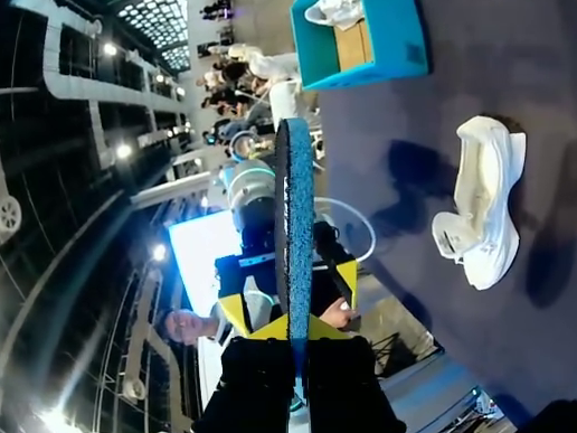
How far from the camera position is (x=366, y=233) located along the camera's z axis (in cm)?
79.9

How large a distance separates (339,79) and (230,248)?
5.825ft

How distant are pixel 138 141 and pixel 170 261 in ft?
12.692

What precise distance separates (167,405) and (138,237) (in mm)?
4621

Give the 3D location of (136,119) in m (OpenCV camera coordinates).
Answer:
(-4.815, -3.125, 5.873)

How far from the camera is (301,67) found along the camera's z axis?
60.7cm

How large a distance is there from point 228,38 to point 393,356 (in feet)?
26.447

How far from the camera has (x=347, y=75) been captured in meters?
0.413

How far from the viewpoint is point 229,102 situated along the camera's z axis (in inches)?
181.31

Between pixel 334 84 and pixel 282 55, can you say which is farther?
pixel 282 55

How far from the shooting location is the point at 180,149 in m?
6.960

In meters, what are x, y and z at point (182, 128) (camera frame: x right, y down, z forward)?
(-3.545, -2.975, 6.931)

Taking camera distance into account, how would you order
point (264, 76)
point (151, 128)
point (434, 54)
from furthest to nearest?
point (151, 128) > point (264, 76) > point (434, 54)

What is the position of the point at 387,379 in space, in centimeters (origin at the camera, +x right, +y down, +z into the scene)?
(39.2, 65.4, 71.7)

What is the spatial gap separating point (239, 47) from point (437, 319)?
3.064m

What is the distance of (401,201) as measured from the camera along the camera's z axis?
561mm

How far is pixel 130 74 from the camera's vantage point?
5.114m

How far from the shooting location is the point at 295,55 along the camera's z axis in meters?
1.889

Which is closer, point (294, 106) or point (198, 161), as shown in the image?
point (294, 106)

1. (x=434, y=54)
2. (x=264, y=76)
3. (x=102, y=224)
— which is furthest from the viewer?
(x=102, y=224)

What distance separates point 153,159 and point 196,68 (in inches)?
124.96

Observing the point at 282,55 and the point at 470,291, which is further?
the point at 282,55

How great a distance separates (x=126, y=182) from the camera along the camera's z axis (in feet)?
18.278
